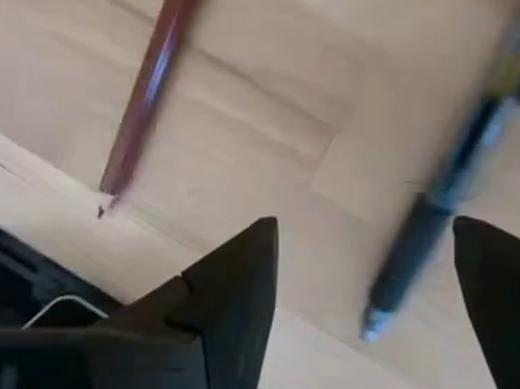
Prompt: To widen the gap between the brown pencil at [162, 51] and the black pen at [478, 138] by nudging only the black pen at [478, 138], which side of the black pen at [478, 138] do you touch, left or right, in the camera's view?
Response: Left.

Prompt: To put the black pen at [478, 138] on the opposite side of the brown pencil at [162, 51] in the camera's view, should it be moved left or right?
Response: Left.

